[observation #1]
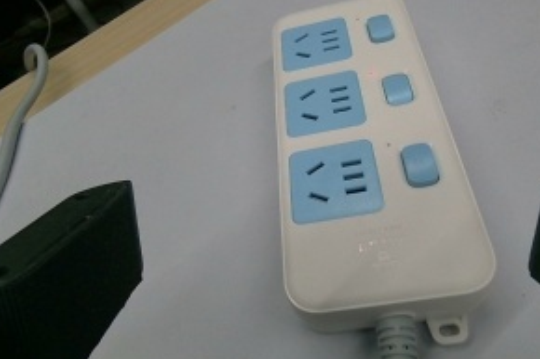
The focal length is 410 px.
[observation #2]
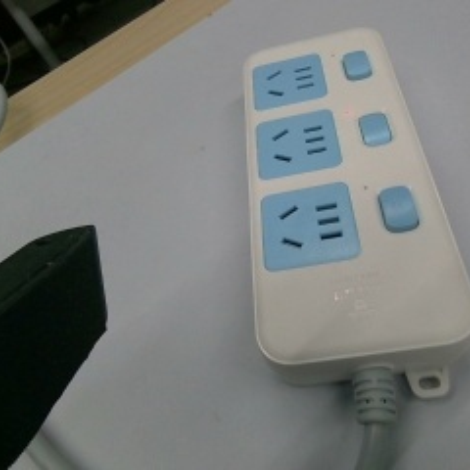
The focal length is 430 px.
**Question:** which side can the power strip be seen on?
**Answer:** Right.

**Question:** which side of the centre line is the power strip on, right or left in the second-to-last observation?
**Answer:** Right.

